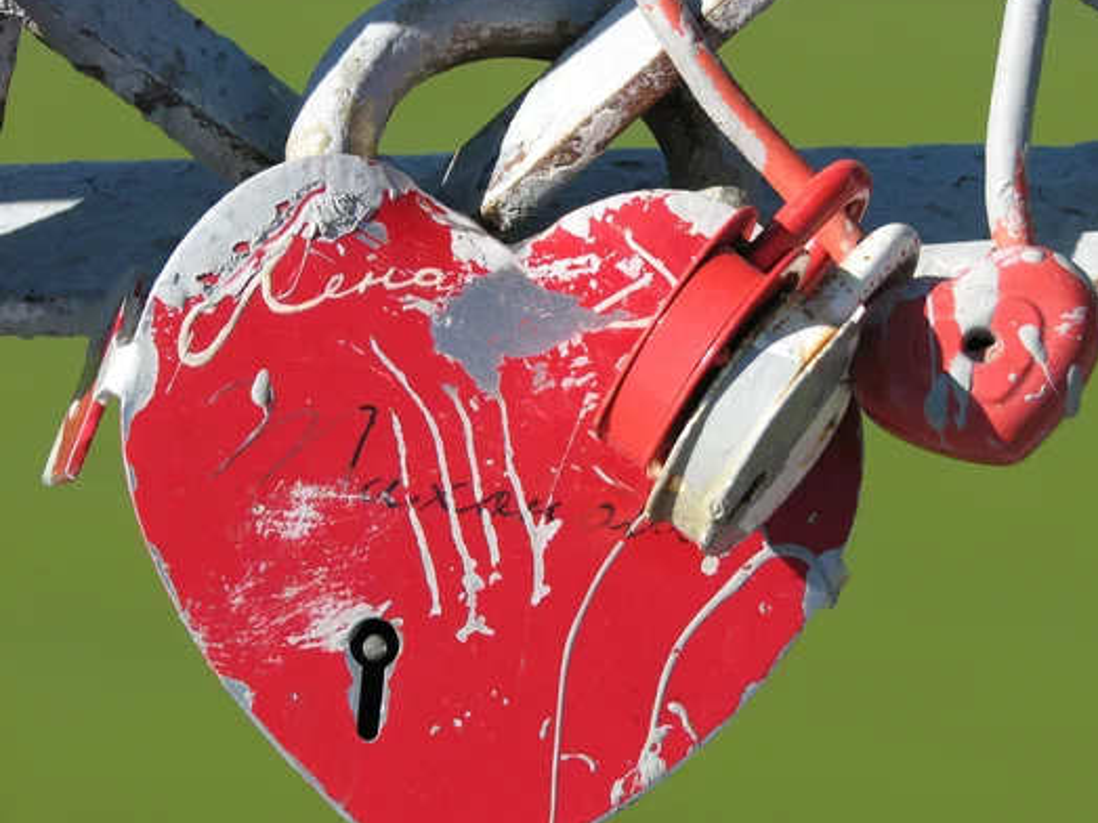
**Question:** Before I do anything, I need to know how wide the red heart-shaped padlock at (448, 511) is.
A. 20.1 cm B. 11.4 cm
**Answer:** B

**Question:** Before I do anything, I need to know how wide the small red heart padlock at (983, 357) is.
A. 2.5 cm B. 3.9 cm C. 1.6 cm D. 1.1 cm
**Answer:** B

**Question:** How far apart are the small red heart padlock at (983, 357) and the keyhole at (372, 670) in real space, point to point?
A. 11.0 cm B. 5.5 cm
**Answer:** A

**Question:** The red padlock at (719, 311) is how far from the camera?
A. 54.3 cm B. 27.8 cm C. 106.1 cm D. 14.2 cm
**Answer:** A

